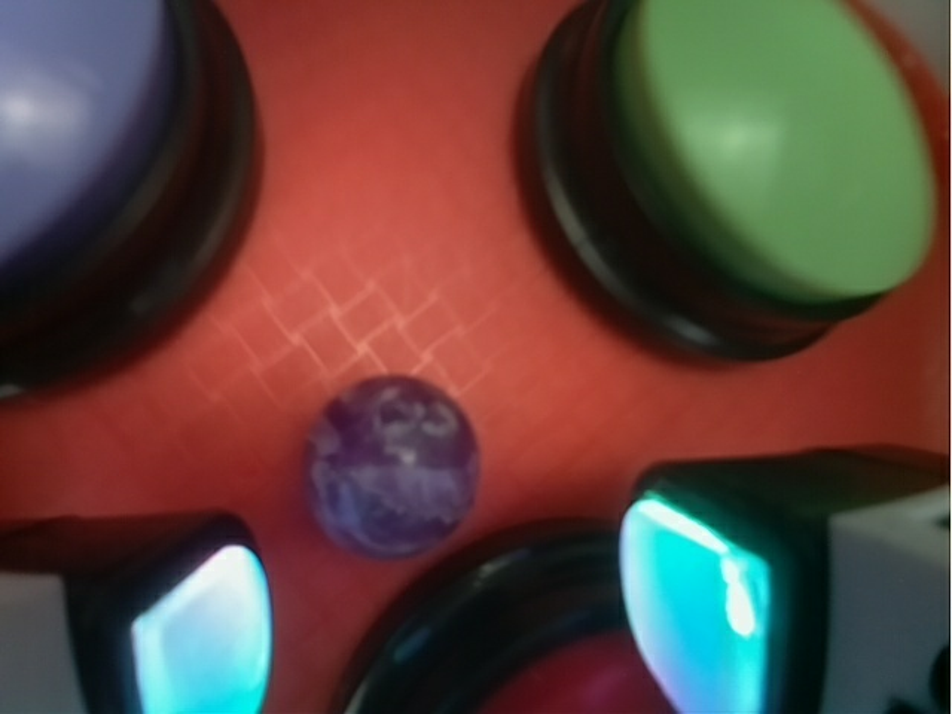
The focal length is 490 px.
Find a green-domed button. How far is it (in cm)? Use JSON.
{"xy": [774, 142], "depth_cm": 7.3}
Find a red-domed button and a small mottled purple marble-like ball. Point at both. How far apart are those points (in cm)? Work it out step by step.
Red-domed button: at (491, 641), depth ≈ 6.7 cm
Small mottled purple marble-like ball: at (394, 466), depth ≈ 6.2 cm
Offset in the image plane ≈ 2.9 cm
Depth offset = 6.7 - 6.2 = 0.5 cm
Total distance = sqrt(offset in the image plane^2 + depth offset^2) = sqrt(2.9^2 + 0.5^2) = 2.9 cm
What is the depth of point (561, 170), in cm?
8.5
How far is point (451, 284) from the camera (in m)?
0.090
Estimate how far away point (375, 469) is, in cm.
6.1
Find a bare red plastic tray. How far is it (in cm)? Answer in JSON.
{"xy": [403, 223], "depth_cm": 8.9}
